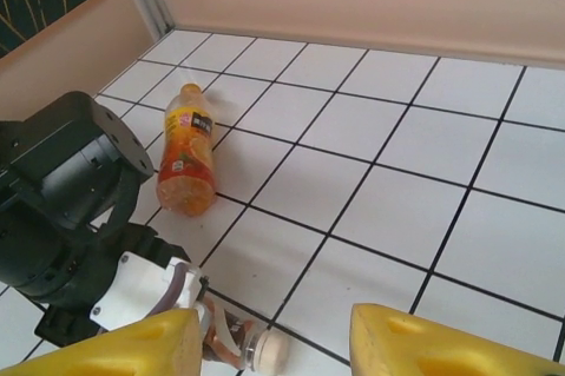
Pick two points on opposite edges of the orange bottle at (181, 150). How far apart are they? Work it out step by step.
True size ~ 5.2 cm
Endpoints: (164, 150), (211, 150)
Size in pixels = 211 - 164 = 47 px
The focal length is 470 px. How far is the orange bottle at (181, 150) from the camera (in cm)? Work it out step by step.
Depth = focal length * true size / size in pixels = 470 * 5.2 / 47 = 52.0 cm
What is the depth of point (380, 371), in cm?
7.0
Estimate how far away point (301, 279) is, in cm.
42.1
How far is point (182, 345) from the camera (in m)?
0.076
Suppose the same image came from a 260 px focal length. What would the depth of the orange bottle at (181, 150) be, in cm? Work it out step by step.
Depth = focal length * true size / size in pixels = 260 * 5.2 / 47 = 28.8 cm
